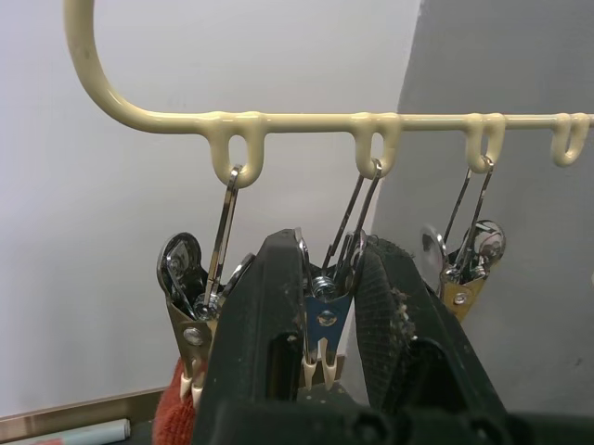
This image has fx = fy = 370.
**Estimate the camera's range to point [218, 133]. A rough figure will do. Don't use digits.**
ten centimetres

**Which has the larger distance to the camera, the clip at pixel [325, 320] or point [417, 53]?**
point [417, 53]

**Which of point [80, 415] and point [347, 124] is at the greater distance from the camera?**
point [80, 415]

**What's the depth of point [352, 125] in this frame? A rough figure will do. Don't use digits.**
eleven centimetres

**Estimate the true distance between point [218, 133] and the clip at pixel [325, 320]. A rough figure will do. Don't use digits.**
six centimetres

